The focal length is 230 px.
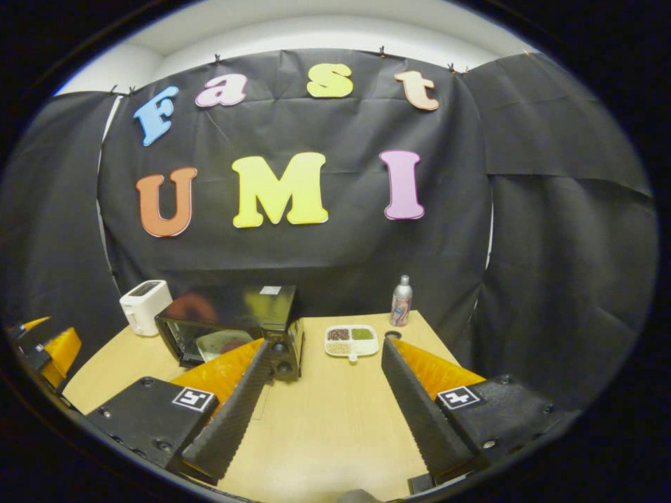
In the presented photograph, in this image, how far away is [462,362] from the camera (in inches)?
38.48

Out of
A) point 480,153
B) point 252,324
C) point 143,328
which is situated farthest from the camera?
point 480,153

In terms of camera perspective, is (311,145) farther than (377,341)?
Yes

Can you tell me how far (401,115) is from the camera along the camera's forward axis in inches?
29.81

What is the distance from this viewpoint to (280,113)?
0.713 meters

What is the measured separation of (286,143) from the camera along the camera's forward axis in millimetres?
751

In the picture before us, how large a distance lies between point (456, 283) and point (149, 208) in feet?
4.498

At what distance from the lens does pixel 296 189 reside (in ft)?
2.601

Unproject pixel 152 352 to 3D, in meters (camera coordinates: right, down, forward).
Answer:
(-0.602, 0.378, 0.471)

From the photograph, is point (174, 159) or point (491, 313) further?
point (491, 313)

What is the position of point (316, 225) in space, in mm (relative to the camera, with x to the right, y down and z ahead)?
(-70, -110, 824)

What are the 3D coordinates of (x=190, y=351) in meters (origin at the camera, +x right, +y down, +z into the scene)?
(-0.400, 0.316, 0.463)

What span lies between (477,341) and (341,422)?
37.13 inches

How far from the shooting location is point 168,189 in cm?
63.3

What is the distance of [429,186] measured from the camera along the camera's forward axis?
82.4 cm

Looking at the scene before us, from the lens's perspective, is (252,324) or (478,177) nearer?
(252,324)

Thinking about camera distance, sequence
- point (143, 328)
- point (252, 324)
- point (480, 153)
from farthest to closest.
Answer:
point (480, 153) → point (143, 328) → point (252, 324)

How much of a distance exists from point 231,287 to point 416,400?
25.02 inches

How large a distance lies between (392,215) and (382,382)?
2.156 ft

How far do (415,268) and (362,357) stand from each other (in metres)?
0.493

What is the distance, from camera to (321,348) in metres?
0.608

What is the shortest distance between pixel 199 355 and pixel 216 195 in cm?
62.8

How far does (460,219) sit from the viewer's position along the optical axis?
33.80 inches
